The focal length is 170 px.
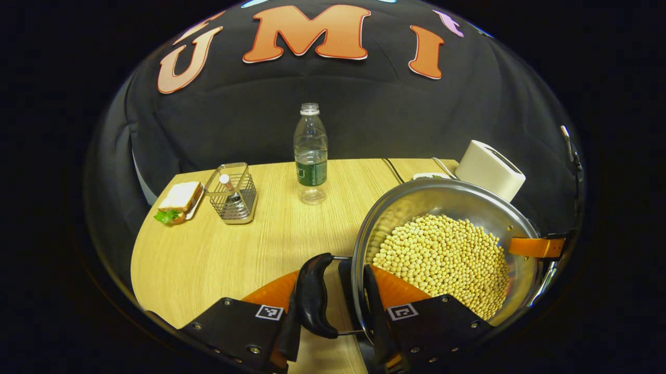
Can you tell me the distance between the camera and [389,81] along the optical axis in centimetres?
32.6

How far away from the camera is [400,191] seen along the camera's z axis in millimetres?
178

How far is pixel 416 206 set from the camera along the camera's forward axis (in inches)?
7.92

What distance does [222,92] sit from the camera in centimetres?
28.8

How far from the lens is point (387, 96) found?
1.191 feet

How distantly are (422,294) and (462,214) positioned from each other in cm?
19.2

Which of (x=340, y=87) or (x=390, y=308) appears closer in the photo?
(x=390, y=308)

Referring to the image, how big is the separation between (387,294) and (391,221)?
114 millimetres

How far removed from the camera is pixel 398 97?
0.362m

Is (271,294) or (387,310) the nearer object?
(387,310)

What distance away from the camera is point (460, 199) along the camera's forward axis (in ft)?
0.631

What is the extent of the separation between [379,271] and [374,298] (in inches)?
1.43

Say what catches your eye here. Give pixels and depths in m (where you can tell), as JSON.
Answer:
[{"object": "plate", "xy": [191, 212]}, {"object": "wire basket", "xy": [232, 195]}, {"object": "water bottle", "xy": [310, 154]}, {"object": "steel pot", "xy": [416, 202], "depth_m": 0.197}]

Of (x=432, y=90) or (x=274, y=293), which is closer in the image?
(x=274, y=293)

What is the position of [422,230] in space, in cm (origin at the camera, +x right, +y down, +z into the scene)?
(11.8, 6.2, 19.2)

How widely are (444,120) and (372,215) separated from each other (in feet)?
1.671

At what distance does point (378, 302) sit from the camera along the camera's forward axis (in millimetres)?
77

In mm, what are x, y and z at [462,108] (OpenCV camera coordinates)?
(442, -314, 374)
